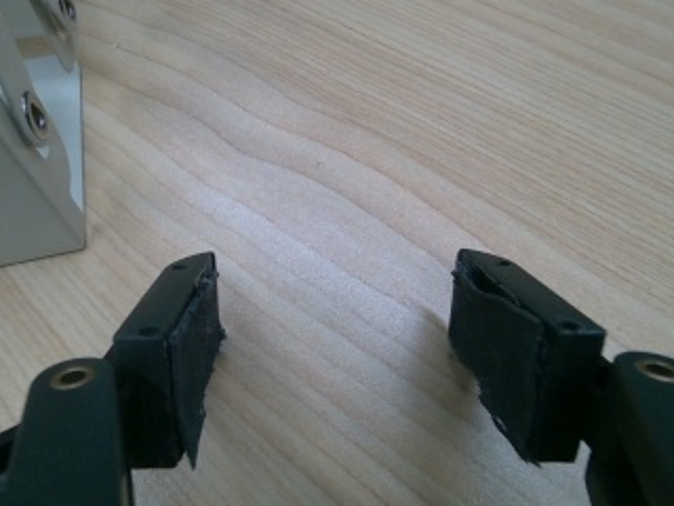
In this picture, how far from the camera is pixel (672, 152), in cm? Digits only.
14.7
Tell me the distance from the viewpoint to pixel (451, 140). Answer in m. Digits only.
0.144
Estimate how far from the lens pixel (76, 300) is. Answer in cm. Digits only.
10.9
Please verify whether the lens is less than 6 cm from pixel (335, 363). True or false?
False.
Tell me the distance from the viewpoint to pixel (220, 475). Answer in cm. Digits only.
9.2
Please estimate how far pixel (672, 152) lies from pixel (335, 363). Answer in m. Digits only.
0.123
